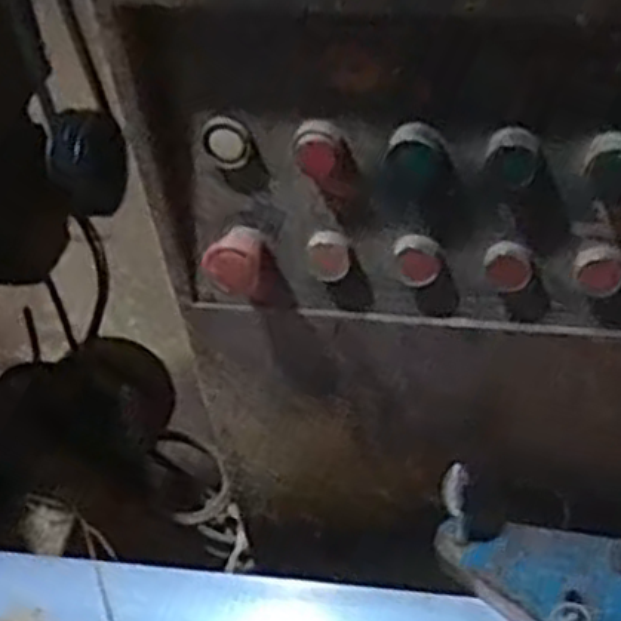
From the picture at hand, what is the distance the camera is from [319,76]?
0.551m

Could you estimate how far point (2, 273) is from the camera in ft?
3.593

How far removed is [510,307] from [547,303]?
0.079 ft

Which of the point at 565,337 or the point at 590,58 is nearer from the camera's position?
the point at 590,58

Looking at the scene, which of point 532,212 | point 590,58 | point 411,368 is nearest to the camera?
point 590,58

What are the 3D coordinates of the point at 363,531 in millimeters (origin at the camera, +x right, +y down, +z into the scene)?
(44, 182, 814)

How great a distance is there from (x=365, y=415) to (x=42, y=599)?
27.6 cm

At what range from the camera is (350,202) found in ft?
1.978

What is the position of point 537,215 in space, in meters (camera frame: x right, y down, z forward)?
(0.130, -0.054, 0.570)

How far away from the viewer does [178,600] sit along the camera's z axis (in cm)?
74.8

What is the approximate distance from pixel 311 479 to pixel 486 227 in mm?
286

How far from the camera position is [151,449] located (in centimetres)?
129.1

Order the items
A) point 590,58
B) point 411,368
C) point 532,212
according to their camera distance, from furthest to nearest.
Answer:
1. point 411,368
2. point 532,212
3. point 590,58

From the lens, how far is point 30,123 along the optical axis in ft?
3.183

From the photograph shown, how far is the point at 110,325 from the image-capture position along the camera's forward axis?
58.23 inches

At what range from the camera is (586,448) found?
68.1 centimetres

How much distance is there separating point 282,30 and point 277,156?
84mm

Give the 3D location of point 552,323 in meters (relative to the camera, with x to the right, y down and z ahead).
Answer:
(0.150, 0.008, 0.610)

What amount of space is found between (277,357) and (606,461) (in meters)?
0.243

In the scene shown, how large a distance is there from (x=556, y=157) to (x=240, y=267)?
0.199 meters

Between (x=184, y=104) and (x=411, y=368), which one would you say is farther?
(x=411, y=368)

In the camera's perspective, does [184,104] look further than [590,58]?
Yes

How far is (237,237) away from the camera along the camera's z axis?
2.048 ft
